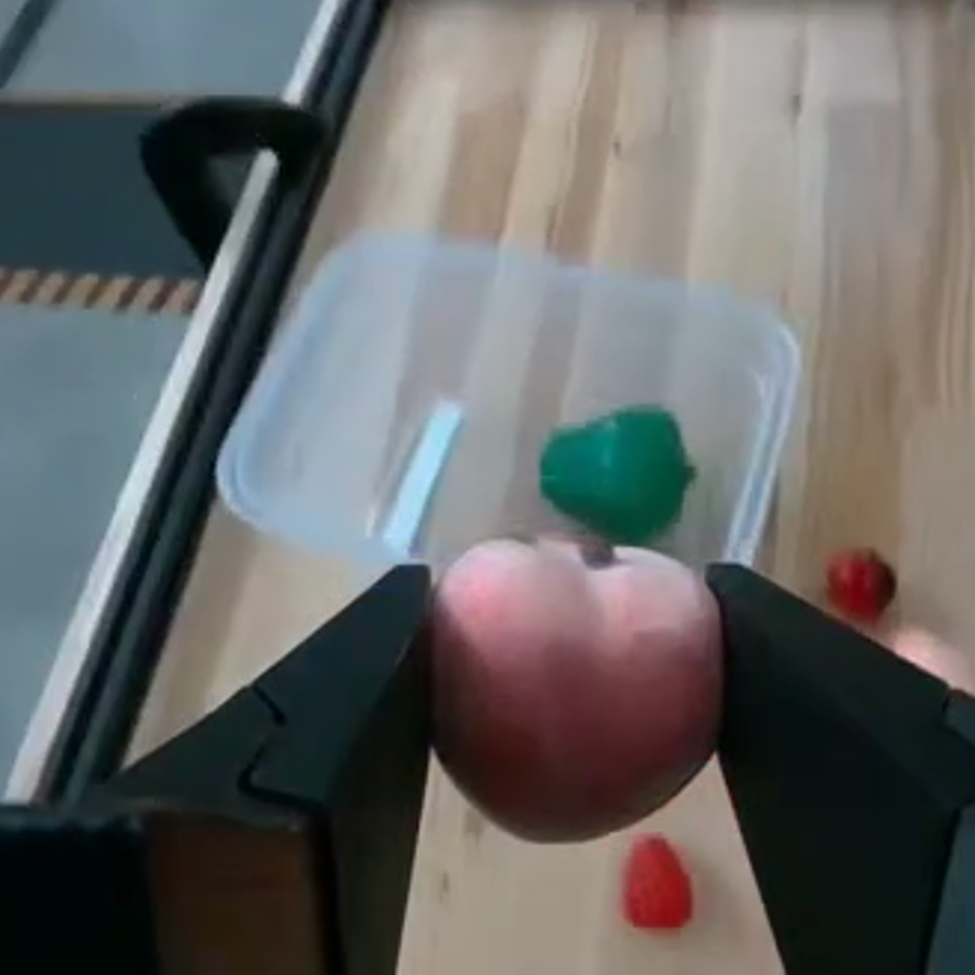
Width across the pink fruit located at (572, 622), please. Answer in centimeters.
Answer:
2.8
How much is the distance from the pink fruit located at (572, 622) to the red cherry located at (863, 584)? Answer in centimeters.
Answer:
27.2
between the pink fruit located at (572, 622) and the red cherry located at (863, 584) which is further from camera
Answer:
red cherry
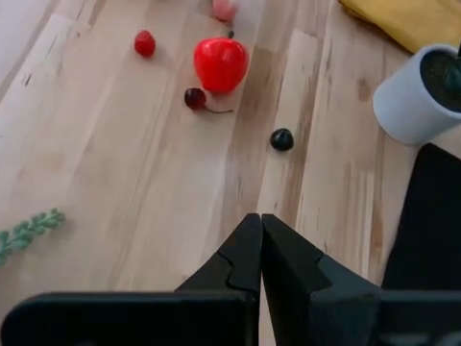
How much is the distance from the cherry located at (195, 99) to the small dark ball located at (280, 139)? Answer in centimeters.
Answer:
9.9
